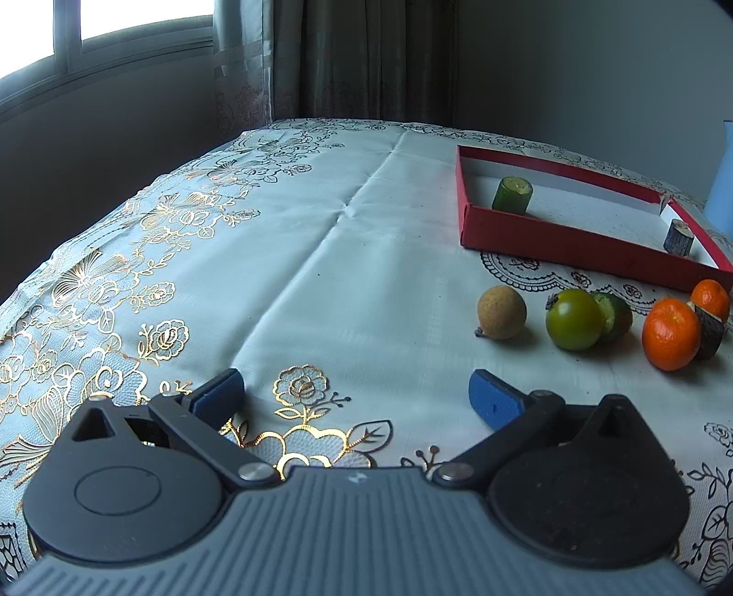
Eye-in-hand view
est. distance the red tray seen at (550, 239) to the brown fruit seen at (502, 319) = 10.1 centimeters
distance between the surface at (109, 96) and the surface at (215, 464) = 82.4 centimeters
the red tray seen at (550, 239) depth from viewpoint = 21.9 centimeters
